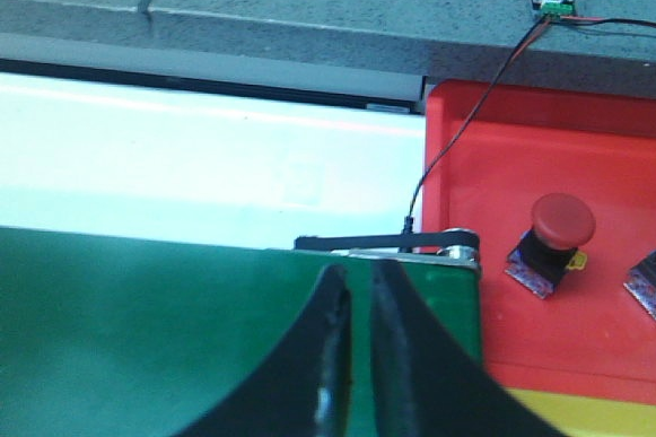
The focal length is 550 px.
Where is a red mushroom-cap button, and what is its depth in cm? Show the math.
Position in the image: (562, 221)
Edge pixels: (532, 221), (594, 221)
Size in the image = 594 − 532 = 62 px
True size ≈ 3.7 cm
Distance from the camera = focal length × true size / size in the image = 550 × 3.7 / 62 = 32.8 cm
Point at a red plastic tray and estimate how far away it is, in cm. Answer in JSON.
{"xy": [640, 159], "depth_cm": 46.8}
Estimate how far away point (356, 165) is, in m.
0.462
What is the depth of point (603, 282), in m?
0.397
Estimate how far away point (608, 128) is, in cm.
47.6
